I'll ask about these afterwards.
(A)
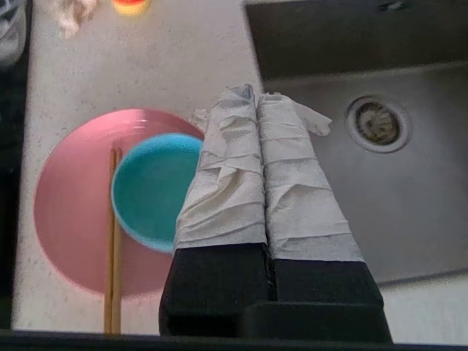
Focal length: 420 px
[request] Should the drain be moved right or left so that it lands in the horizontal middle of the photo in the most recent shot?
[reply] left
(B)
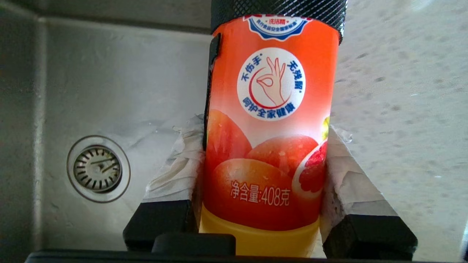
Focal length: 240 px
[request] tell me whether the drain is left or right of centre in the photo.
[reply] left
